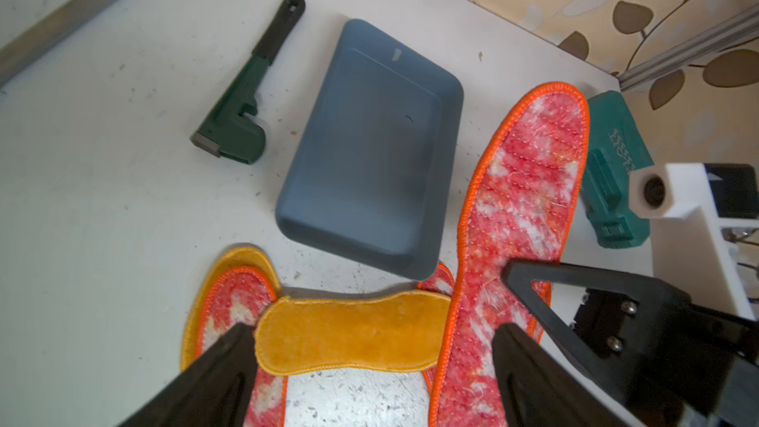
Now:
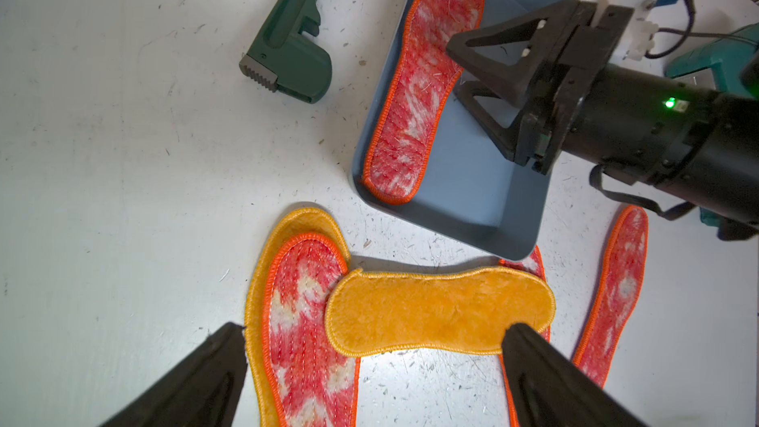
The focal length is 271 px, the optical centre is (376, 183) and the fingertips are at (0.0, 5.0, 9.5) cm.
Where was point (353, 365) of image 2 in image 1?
[280, 385]
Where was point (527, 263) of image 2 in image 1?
[441, 286]
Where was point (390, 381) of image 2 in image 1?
[320, 404]
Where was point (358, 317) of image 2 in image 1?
[284, 338]
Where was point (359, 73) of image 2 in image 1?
[290, 140]
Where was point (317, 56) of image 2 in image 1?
[252, 130]
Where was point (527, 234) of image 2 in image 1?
[431, 253]
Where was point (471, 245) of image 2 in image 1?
[387, 271]
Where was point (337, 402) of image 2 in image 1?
[265, 421]
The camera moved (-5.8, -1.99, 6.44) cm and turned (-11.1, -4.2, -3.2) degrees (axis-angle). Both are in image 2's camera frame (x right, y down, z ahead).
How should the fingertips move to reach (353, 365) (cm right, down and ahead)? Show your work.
In image 1: (280, 385)
Lens distortion: small
Corrected for the turn = (280, 385) rotated by (11.1, 4.2, 3.2) degrees = (303, 305)
Parallax in y = 305 - 365 = -60 px
Pixels from centre = 305 - 183 = 122 px
Depth = (focal length · move down - pixels from centre · move ahead) / parallax = (271 · (-1.99) - 122 · 6.44) / (-60) = (-539.29 - 785.68) / (-60) = -1324.97 / (-60) = 22.1 cm
Right of the camera ≈ -1.9 cm
Down from the camera ≈ 14.0 cm
From the fingertips = (right, down, depth) - fingertips = (-1.9, 14.0, 22.1) - (0.0, 5.0, 9.5) = (-1.9, 9.0, 12.6) cm
If I closed now, would that point be between the fingertips? no
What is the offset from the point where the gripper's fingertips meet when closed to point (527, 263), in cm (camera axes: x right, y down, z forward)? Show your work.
In image 1: (441, 286)
Lens distortion: small
Corrected for the turn = (441, 286) rotated by (11.1, 4.2, 3.2) degrees = (454, 235)
Parallax in x = 454 - 527 = -73 px
Pixels from centre = 454 - 376 = 78 px
Depth = (focal length · move right - pixels from centre · move ahead) / parallax = (271 · (-5.8) - 78 · 6.44) / (-73) = (-1571.8 - 502.32) / (-73) = -2074.12 / (-73) = 28.4 cm
Right of the camera ≈ 15.9 cm
Down from the camera ≈ 7.9 cm
From the fingertips = (right, down, depth) - fingertips = (15.9, 7.9, 28.4) - (0.0, 5.0, 9.5) = (15.9, 2.9, 18.9) cm
If I closed now, would that point be between the fingertips? no
